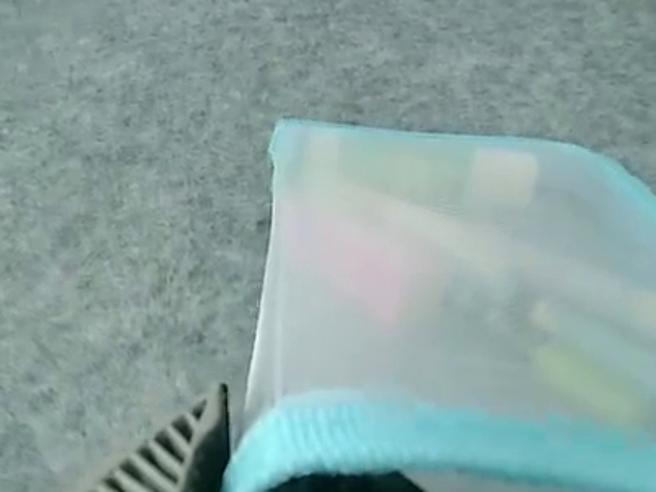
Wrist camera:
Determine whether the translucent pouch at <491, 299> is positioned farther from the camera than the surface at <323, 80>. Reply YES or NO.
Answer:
NO
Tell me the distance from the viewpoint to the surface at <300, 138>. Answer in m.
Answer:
roughly 0.30 meters
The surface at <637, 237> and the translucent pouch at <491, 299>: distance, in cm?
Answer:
roughly 6 centimeters
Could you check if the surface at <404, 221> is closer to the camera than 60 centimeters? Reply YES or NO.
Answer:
YES
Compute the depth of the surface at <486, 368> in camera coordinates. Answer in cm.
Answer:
roughly 22 centimeters
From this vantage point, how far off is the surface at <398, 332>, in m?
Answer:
roughly 0.23 meters
